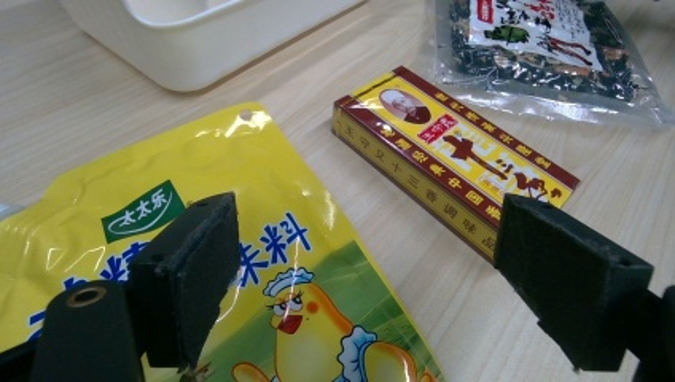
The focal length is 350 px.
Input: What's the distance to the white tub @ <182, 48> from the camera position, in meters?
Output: That's 0.187 meters.
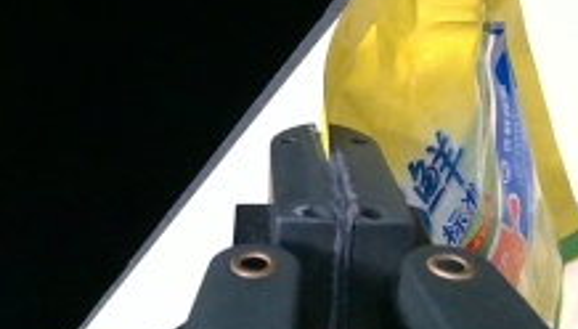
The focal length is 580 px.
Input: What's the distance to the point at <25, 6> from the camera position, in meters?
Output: That's 0.868 meters.
